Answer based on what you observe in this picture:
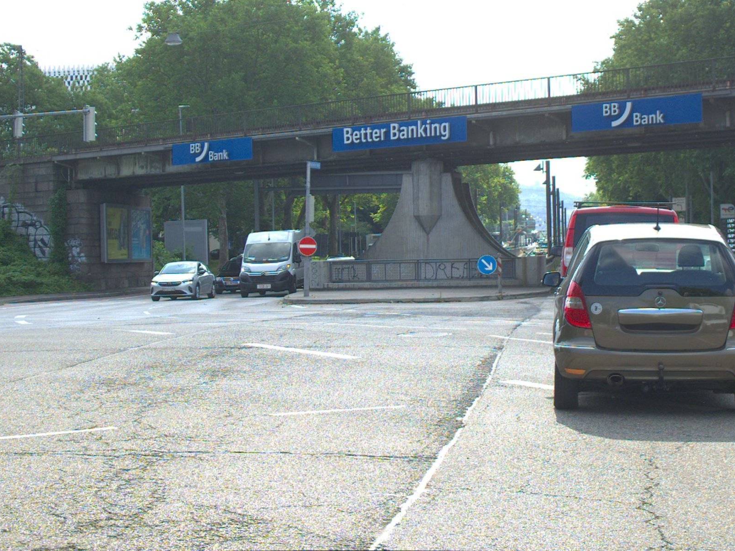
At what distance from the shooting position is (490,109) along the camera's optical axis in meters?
58.2

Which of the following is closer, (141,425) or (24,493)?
(24,493)

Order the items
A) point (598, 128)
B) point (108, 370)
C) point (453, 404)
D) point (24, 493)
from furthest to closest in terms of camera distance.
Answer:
1. point (598, 128)
2. point (108, 370)
3. point (453, 404)
4. point (24, 493)

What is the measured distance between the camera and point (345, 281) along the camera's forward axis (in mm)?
57538

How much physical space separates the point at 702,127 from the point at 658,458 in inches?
1658

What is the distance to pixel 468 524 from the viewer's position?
30.1 feet

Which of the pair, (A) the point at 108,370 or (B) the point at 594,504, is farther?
(A) the point at 108,370

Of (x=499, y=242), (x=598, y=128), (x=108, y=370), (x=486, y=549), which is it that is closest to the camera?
(x=486, y=549)

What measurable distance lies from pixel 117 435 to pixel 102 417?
1.25 metres

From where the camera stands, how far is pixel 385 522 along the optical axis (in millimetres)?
9165

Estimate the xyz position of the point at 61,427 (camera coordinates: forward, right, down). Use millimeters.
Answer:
(13381, -2612, 1287)

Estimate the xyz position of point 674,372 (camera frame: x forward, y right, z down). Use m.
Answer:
(13.16, 2.56, 0.80)

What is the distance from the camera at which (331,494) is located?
10084 millimetres

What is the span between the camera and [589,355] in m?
13.5

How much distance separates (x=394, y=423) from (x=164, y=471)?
3129 millimetres

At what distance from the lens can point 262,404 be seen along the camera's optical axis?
1494 cm

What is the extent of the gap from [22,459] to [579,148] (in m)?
50.1

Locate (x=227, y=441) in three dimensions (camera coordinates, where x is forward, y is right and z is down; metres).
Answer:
(12.54, -1.12, 1.31)

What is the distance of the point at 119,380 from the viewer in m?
17.1

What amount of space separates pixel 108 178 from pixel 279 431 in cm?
6561

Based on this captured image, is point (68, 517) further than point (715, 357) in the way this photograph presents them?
No

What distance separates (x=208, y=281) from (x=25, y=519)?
48955 millimetres

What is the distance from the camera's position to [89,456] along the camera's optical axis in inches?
462
